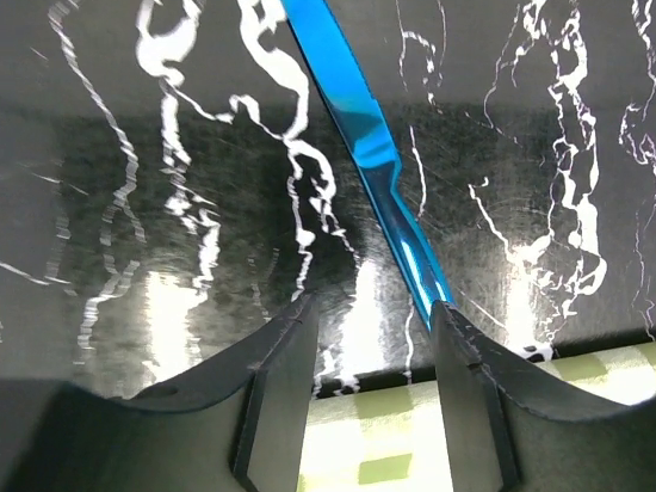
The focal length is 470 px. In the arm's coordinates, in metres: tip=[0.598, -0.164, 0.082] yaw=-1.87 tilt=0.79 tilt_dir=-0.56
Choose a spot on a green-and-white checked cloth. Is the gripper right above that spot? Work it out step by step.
Green-and-white checked cloth: pixel (373, 477)
Spot straight below the gripper: (339, 278)
Offset right in the picture ~ 0.016 m
Offset up in the picture ~ -0.097 m
Picture right, in the arm's axes = (cos(yaw), sin(yaw)) = (cos(-1.87), sin(-1.87)) = (-0.295, -0.956)
Picture up, in the arm's axes = (-sin(yaw), cos(yaw)) = (0.956, -0.295)
Move = offset right * picture right + offset up * picture up = 0.016 * (-0.295, -0.956) + (-0.097) * (0.956, -0.295) = (-0.097, 0.013) m
Target = tip + move = (0.598, -0.164) + (-0.097, 0.013) = (0.501, -0.151) m
Distance to move = sqrt((-0.097)**2 + 0.013**2) = 0.098 m
Lined up (within 0.02 m)? 0.098 >= 0.02, so no
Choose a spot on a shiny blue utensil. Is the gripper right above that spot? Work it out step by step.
Shiny blue utensil: pixel (356, 110)
Spot straight below the gripper: (339, 278)
Offset right in the picture ~ 0.005 m
Offset up in the picture ~ 0.074 m
Picture right, in the arm's axes = (cos(yaw), sin(yaw)) = (cos(-1.87), sin(-1.87)) = (-0.295, -0.956)
Picture up, in the arm's axes = (-sin(yaw), cos(yaw)) = (0.956, -0.295)
Move = offset right * picture right + offset up * picture up = 0.005 * (-0.295, -0.956) + 0.074 * (0.956, -0.295) = (0.069, -0.027) m
Target = tip + move = (0.598, -0.164) + (0.069, -0.027) = (0.667, -0.191) m
Distance to move = sqrt(0.069**2 + (-0.027)**2) = 0.074 m
Lined up (within 0.02 m)? 0.074 >= 0.02, so no
